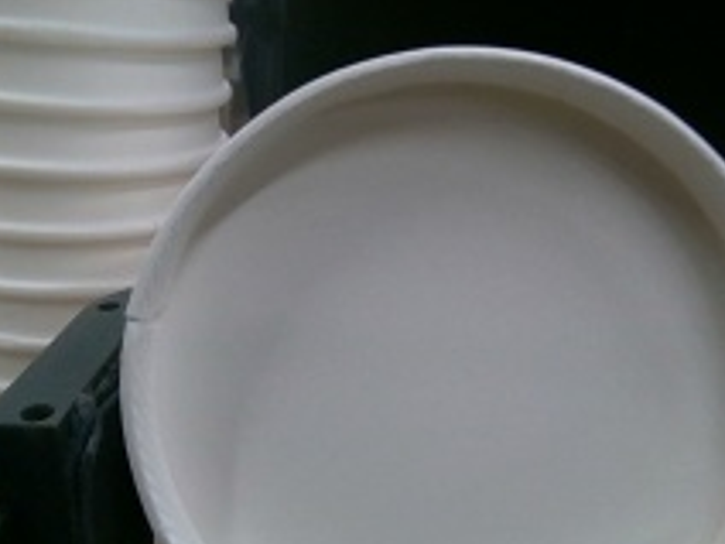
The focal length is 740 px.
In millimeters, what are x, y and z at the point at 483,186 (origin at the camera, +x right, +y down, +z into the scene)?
(14, -10, 87)

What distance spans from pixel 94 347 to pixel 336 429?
1.20 inches

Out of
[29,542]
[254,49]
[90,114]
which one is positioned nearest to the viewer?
[29,542]

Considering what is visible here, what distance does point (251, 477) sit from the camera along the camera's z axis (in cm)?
8.6

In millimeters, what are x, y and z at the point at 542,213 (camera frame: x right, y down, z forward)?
(21, -7, 87)

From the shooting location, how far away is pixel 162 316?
8.3 centimetres

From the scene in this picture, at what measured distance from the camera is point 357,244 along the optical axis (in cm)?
8.8

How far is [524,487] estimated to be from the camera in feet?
0.281

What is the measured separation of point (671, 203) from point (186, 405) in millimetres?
60

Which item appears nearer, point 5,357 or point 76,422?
point 76,422

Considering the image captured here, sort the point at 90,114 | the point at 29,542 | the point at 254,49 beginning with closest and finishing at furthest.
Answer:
the point at 29,542
the point at 90,114
the point at 254,49

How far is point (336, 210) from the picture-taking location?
0.087 metres

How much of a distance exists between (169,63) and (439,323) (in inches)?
4.52

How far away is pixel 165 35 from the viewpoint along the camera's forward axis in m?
0.169

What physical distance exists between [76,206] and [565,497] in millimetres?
129

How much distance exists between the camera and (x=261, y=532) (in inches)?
3.33

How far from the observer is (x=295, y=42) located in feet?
5.182

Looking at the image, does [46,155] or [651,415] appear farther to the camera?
[46,155]

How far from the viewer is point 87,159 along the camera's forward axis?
0.547 ft

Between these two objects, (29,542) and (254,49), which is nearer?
(29,542)

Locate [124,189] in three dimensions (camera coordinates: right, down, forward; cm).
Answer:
(-5.5, -1.9, 17.4)

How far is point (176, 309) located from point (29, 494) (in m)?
0.025
